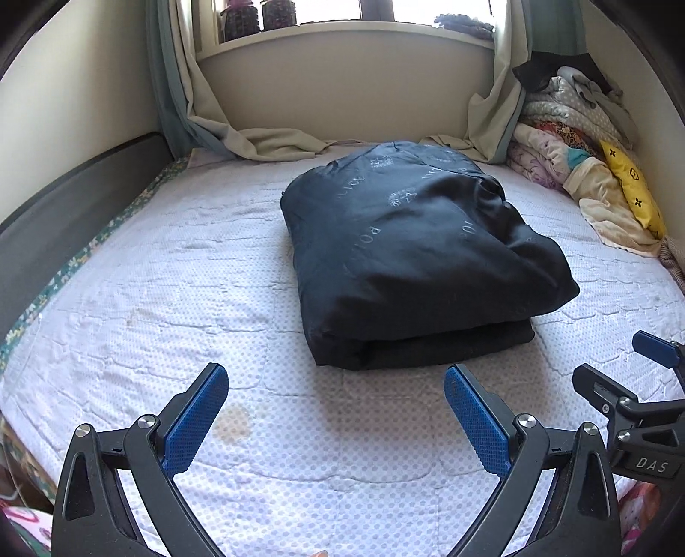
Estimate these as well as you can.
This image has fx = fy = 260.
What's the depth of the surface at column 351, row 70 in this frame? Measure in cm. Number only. 73.9
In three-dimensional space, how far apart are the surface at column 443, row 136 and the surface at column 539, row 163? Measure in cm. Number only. 41.6
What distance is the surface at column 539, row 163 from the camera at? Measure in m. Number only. 0.608
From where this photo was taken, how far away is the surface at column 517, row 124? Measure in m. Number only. 0.639
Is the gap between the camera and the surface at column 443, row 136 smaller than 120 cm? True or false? true
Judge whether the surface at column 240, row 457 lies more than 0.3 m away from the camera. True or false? false
